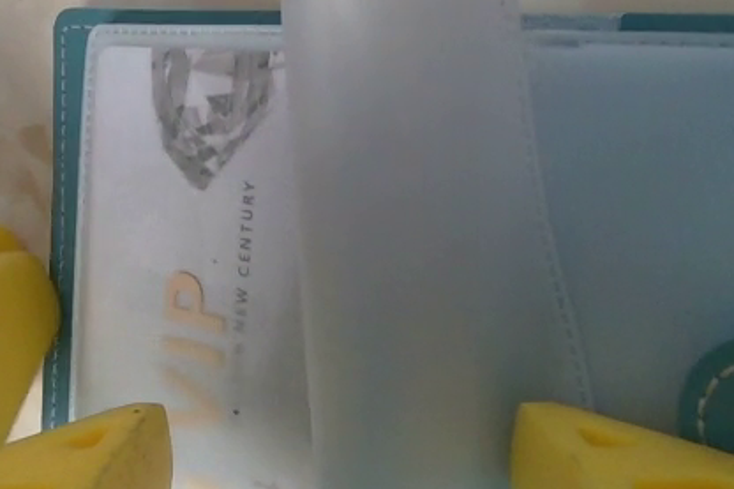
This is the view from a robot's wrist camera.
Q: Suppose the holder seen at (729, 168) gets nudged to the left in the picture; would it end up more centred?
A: Yes.
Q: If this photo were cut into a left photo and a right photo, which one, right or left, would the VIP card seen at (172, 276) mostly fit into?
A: Left.
